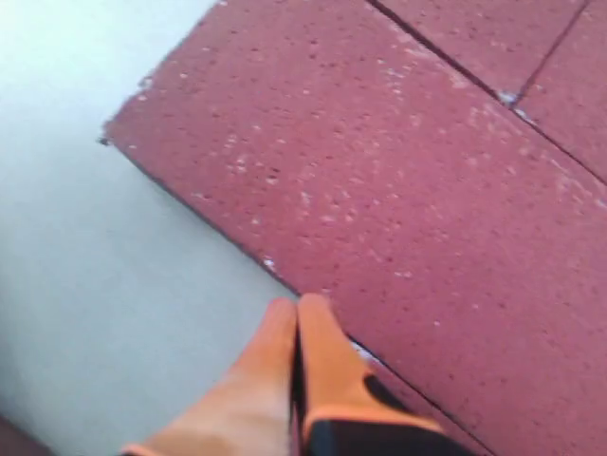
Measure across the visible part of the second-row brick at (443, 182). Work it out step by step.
Actual size ≈ 11.2 cm
Edges: (338, 312), (504, 108)
Size in the image = √((504 - 338)² + (312 - 108)²) = 263 px
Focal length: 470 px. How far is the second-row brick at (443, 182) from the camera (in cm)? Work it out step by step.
Depth = focal length · actual size / size in the image = 470 · 11.2 / 263 = 20.0 cm
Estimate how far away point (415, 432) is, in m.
0.064
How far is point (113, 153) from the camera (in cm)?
23.3
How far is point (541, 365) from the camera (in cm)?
18.5
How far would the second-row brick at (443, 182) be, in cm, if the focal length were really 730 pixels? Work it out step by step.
Depth = focal length · actual size / size in the image = 730 · 11.2 / 263 = 31.1 cm
